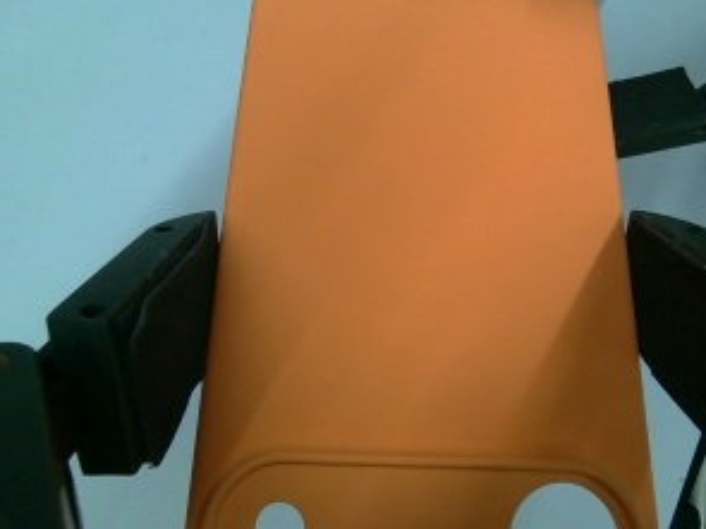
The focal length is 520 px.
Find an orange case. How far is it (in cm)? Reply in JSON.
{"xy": [424, 379], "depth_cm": 8.3}
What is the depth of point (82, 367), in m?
0.066
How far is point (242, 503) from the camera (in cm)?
7.9
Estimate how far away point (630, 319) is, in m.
0.087
